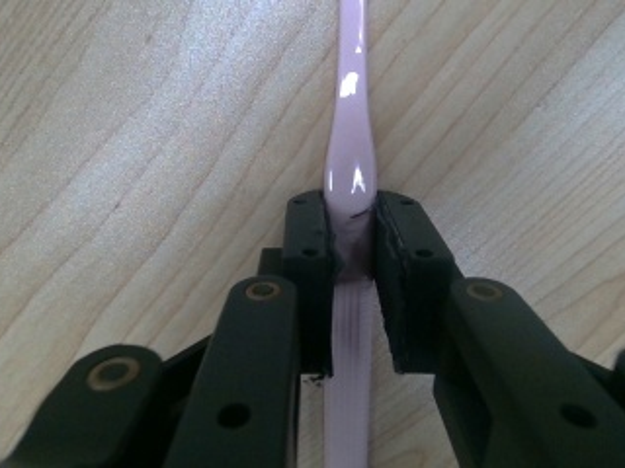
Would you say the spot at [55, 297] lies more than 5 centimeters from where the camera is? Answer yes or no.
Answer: Yes.
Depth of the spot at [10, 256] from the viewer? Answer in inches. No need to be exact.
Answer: 4 inches.
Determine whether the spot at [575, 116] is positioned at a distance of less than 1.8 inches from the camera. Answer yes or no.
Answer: No.
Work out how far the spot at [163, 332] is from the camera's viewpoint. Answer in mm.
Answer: 118 millimeters.
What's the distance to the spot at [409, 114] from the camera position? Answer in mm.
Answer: 102 millimeters.
